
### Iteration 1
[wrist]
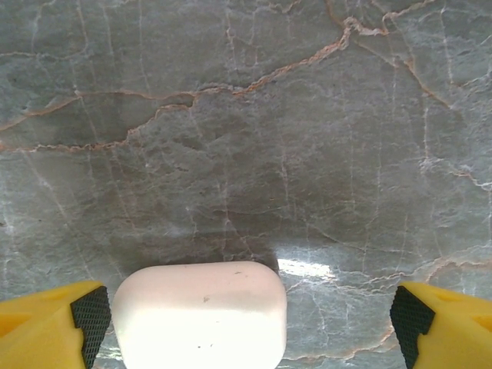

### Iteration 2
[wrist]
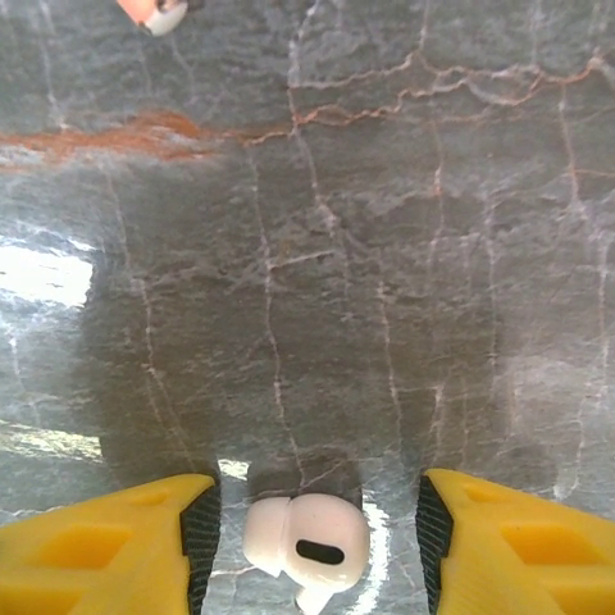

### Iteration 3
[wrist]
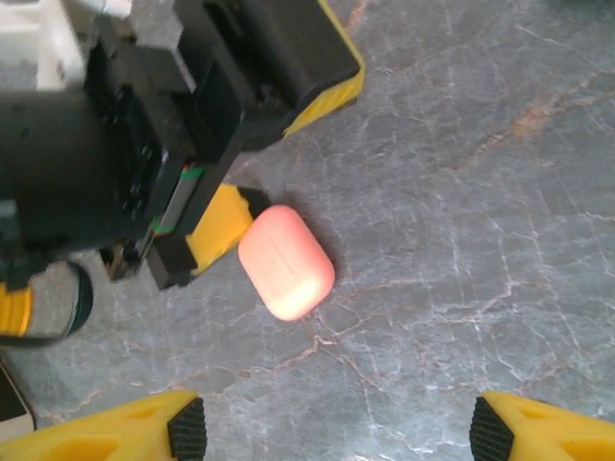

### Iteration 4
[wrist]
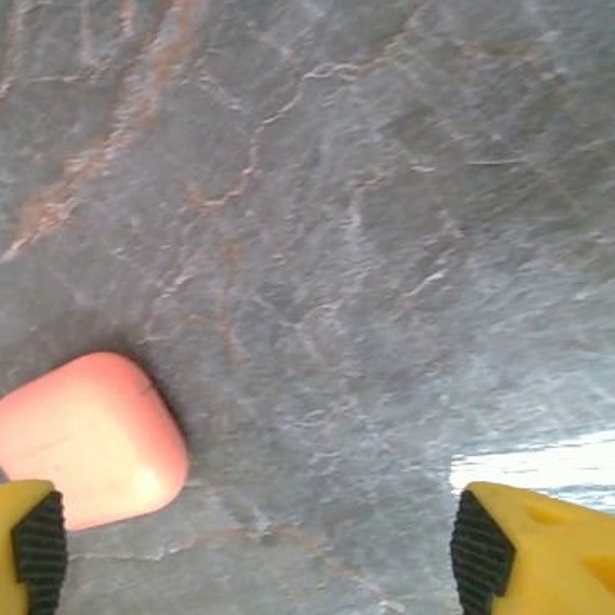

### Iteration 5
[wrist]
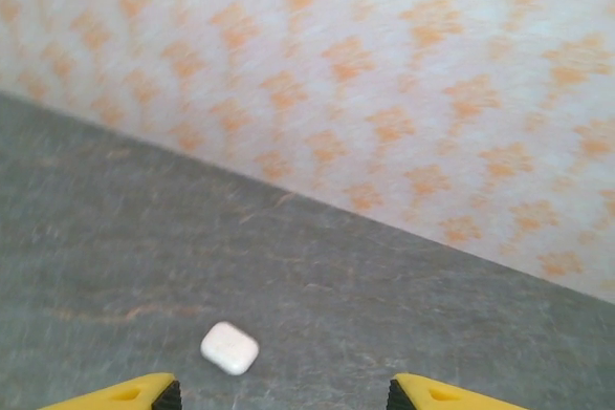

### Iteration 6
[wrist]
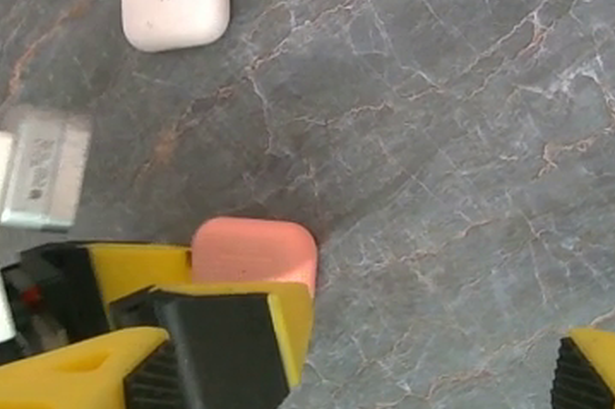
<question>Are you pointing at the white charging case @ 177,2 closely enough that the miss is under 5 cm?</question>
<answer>no</answer>
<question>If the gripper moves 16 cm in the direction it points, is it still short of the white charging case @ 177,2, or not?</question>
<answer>yes</answer>
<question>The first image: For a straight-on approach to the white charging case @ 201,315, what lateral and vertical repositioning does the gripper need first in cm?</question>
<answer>left: 1.5, down: 0.7</answer>
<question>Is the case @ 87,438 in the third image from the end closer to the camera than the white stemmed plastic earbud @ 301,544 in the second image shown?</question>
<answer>no</answer>
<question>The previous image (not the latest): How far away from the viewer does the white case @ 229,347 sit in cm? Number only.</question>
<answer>44.5</answer>
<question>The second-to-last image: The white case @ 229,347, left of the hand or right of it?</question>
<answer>left</answer>
